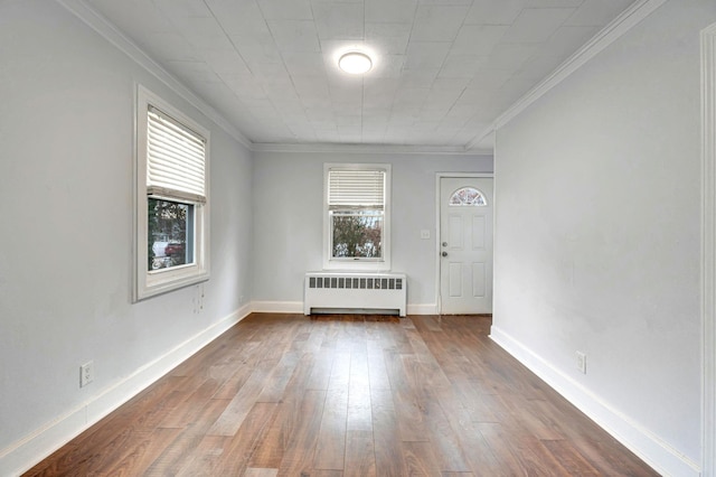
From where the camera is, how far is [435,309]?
4.99 meters

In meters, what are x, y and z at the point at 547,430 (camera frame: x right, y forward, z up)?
(1.12, 2.04, -1.13)

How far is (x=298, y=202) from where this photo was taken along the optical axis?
499cm

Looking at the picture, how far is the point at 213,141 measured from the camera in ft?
12.1

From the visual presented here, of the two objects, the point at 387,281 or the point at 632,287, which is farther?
the point at 387,281

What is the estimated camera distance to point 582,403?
230 cm

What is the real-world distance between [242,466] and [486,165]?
468cm

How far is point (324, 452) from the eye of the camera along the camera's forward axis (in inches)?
70.9

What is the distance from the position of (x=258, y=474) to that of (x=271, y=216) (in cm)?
373

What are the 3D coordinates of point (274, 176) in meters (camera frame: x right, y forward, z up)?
(-1.20, 4.98, 0.89)

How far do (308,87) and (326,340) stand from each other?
8.18ft

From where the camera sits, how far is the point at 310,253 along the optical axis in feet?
16.4

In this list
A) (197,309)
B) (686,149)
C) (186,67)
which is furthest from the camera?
(197,309)

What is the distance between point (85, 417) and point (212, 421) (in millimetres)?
700

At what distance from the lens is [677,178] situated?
1.65m

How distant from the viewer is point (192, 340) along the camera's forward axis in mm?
3270

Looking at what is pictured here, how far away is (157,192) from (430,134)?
316cm

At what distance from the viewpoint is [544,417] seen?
86.7 inches

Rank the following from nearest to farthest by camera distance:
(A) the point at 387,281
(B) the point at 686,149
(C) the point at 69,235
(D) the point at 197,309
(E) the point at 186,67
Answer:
(B) the point at 686,149 → (C) the point at 69,235 → (E) the point at 186,67 → (D) the point at 197,309 → (A) the point at 387,281

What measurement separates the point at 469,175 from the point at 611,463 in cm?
387

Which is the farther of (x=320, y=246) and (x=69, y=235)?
(x=320, y=246)

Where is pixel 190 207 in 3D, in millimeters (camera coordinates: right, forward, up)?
(-1625, 3373, 299)

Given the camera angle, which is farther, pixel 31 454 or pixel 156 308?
pixel 156 308
